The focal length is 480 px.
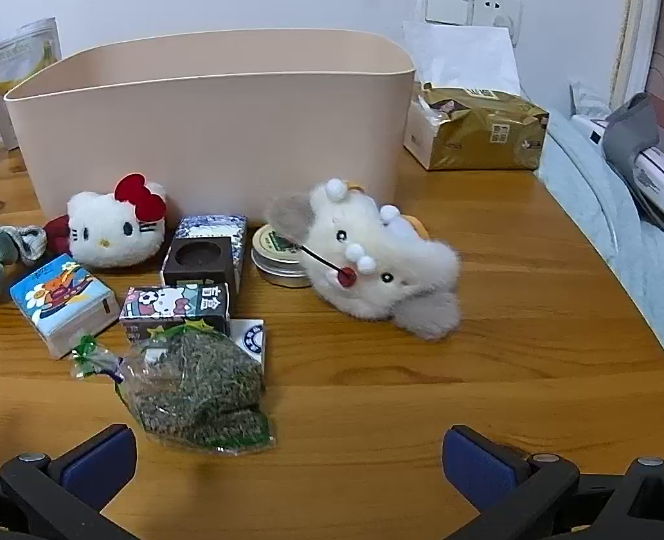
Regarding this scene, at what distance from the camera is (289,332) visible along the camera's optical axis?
0.850 ft

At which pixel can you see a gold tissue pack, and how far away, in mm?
(481, 134), 423 mm

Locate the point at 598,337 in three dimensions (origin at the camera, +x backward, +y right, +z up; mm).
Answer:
(-269, 170, -38)

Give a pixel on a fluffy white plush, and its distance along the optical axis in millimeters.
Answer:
[378,259], 245 millimeters

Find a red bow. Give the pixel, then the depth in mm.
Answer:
(152,206), 277 mm

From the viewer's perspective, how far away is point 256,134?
282 millimetres

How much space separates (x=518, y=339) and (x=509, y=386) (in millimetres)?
40

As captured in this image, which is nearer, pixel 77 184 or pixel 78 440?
pixel 78 440

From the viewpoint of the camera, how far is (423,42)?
1.451 feet

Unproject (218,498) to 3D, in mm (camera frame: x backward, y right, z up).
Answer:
(-177, -46, -93)

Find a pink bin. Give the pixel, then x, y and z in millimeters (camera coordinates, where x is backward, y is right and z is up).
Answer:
(204, 124), at (-274, -75, 89)

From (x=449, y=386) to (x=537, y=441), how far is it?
5.4 centimetres

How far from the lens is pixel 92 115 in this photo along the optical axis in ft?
0.86

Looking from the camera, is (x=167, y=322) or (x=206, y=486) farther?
(x=167, y=322)

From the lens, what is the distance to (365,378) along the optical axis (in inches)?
9.29

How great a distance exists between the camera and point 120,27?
639mm

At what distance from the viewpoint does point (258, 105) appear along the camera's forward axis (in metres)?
0.27

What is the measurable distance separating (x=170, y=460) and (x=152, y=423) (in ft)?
0.07

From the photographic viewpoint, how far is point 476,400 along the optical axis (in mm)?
227

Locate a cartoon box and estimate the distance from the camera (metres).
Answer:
(175, 307), 0.214 metres

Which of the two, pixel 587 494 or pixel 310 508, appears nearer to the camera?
pixel 587 494

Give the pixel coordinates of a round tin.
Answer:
(281, 256)

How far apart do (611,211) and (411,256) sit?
0.34m
